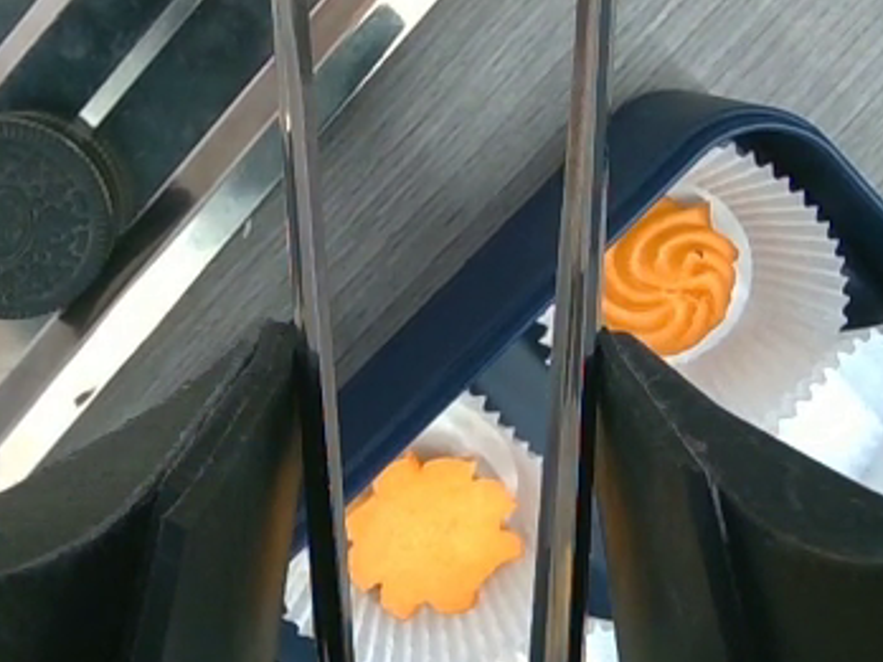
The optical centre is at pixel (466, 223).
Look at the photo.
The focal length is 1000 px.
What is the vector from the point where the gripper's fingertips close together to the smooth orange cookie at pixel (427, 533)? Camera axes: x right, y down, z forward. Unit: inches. (-0.2, 2.3, 3.7)
